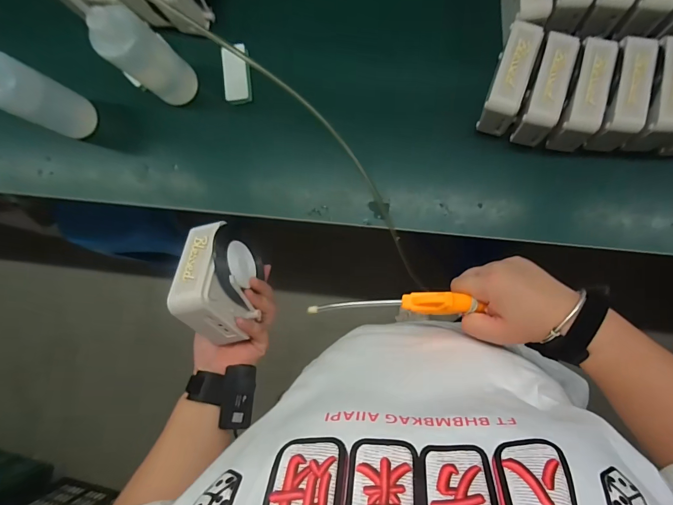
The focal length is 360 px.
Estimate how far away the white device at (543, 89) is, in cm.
54.6
